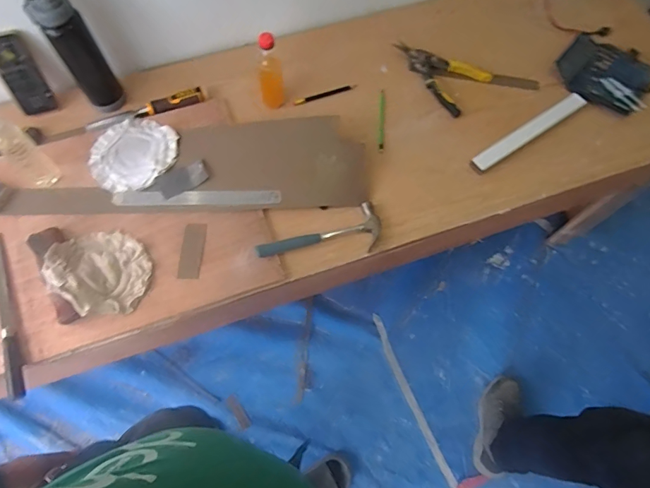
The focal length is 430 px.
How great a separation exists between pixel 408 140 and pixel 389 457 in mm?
904

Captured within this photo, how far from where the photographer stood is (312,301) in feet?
4.571

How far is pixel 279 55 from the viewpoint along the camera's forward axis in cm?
103.9

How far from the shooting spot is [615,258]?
1533 mm

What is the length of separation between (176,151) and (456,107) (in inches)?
24.15

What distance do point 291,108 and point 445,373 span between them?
2.993 ft

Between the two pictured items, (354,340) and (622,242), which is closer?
(354,340)

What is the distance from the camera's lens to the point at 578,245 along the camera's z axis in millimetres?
1545

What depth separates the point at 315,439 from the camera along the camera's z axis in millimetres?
1299

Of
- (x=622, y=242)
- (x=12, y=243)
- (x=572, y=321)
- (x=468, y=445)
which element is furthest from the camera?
(x=622, y=242)

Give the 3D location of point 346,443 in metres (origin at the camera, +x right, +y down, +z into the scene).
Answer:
(0.066, 0.601, 1.295)

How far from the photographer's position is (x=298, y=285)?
875 millimetres

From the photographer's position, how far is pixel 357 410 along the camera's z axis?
4.342ft

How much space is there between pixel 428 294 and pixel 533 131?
0.655 metres

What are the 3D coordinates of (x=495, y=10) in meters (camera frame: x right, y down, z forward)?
(0.422, -0.575, 1.091)

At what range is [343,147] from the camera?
0.920 m

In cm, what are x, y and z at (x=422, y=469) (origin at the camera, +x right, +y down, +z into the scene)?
(28.1, 65.2, 124.5)

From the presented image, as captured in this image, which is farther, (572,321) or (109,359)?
(572,321)

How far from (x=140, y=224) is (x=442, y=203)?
1.990ft

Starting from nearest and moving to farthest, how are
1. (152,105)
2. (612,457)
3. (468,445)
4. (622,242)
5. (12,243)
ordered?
(612,457) < (12,243) < (152,105) < (468,445) < (622,242)

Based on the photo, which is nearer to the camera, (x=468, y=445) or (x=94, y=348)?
(x=94, y=348)

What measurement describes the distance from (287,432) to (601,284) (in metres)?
1.146

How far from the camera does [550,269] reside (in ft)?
4.923
